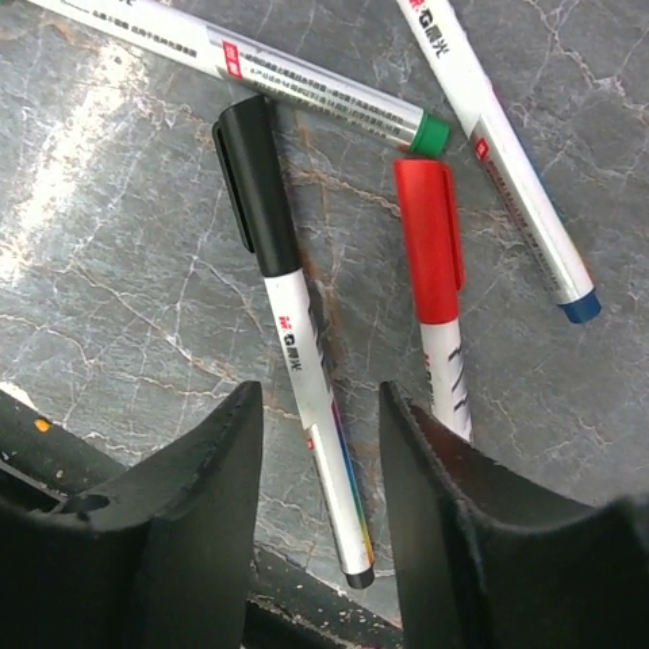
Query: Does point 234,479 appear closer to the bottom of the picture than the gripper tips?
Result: yes
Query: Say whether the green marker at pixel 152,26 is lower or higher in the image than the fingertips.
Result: higher
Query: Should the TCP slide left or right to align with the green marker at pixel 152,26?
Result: left
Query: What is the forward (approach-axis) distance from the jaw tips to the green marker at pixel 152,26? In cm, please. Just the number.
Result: 5.1
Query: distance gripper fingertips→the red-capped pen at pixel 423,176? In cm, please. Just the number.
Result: 5.9
